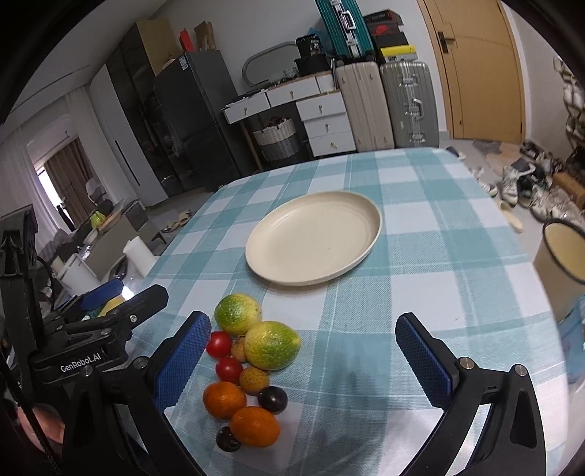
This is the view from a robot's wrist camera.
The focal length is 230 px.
Operator: Please report the distance between the lens and the cream plate seen at column 314, row 236. Give it in millimetres.
Robot: 342 millimeters
Operator: Give me the range from the camera to the point at column 409, row 407. Give it in millimetres.
Robot: 140 millimeters
Operator: Give me the range from the camera to the point at column 244, row 160. Give it in millimetres.
Robot: 2046 millimeters
Operator: Give me the depth of the point at column 141, row 285. Give it in millimetres.
Robot: 397 millimeters
